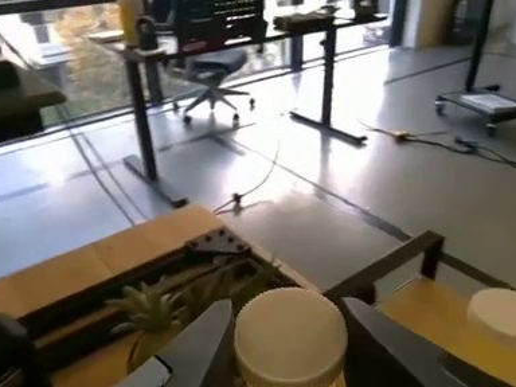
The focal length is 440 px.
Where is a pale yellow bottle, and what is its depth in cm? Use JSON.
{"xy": [290, 327], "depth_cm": 9.8}
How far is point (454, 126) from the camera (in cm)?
305.7
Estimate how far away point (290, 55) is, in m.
3.964
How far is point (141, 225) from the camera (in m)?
0.594
